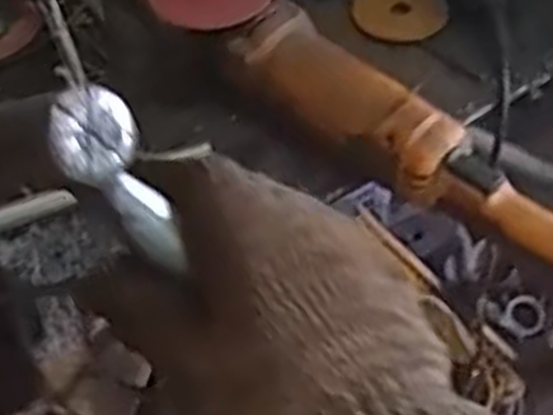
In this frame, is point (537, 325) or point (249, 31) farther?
point (537, 325)

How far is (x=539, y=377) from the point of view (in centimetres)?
149.0

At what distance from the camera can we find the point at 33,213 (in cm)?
64.1

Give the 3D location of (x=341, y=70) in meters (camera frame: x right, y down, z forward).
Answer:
(0.046, -0.098, 0.683)

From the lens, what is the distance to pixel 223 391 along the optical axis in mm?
310

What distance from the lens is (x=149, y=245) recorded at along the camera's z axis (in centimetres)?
33.1

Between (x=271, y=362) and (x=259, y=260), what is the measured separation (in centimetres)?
3.3

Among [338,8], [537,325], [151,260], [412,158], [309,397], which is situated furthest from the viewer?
[537,325]

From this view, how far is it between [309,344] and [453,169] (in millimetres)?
333

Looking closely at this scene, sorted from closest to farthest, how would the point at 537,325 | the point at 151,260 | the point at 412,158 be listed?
the point at 151,260
the point at 412,158
the point at 537,325

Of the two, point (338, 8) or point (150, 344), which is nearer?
point (150, 344)

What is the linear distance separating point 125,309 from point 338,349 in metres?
0.084

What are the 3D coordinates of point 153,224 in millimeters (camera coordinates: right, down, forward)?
(-42, 6, 328)

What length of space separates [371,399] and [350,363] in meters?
0.013

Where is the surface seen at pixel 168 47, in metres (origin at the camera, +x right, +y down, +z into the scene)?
(-0.083, -0.122, 0.728)

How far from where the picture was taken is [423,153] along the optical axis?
2.019 feet

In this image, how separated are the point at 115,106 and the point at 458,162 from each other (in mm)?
360

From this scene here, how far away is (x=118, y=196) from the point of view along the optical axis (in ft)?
1.044

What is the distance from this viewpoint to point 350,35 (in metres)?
0.783

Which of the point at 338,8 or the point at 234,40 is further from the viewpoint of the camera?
the point at 338,8

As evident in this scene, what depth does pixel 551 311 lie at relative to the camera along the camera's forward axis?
1.511 metres

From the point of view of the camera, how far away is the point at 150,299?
343 mm

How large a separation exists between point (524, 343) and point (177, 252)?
1.273m
